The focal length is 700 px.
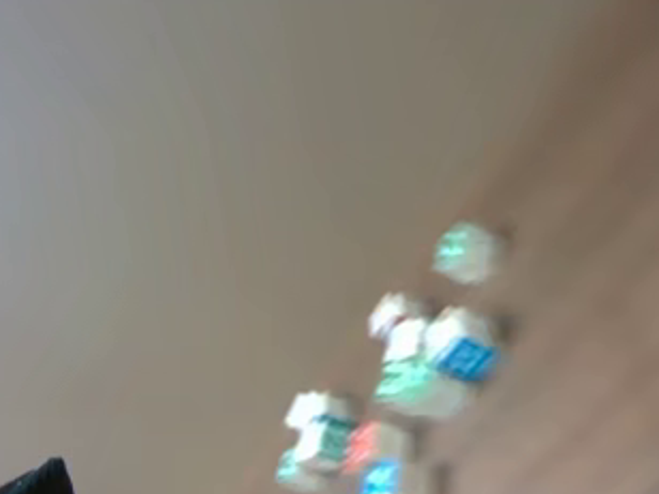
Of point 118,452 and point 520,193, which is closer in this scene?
point 520,193

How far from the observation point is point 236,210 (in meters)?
0.645

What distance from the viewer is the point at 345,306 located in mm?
700

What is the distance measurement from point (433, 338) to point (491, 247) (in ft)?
0.295

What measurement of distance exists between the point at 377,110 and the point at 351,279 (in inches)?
6.89

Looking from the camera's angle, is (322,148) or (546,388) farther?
(322,148)

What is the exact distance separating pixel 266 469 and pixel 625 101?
0.528 meters

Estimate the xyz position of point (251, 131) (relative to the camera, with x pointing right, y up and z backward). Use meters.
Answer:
(-0.064, 0.098, -0.603)

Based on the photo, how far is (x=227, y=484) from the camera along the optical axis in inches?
33.13

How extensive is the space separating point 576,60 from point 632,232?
216 millimetres

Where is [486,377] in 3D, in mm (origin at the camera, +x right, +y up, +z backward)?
(98, -81, -421)

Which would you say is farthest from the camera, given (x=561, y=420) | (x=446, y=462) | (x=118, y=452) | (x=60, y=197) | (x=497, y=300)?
(x=118, y=452)

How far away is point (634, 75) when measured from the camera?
16.75 inches

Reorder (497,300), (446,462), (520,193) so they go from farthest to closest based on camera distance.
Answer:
(520,193)
(497,300)
(446,462)

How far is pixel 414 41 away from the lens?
558 mm

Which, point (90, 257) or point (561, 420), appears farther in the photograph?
point (90, 257)

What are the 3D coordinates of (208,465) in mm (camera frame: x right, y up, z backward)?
(-137, -254, -824)

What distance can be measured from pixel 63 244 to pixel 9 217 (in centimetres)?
5.0

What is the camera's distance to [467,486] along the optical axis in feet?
1.264

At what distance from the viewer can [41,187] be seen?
63.9cm

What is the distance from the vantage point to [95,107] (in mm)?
598

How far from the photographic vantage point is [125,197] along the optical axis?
2.104ft

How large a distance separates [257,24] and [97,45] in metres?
0.128
